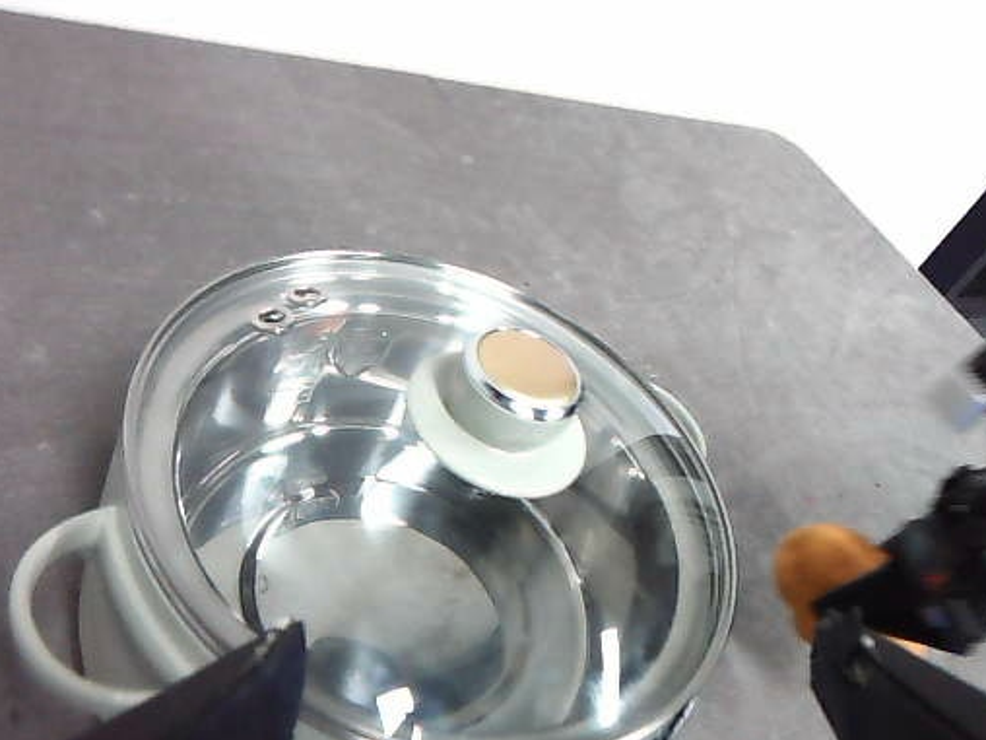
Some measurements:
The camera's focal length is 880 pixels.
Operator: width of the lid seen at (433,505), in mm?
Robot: 234 mm
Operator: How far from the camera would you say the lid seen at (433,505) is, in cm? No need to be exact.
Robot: 44 cm
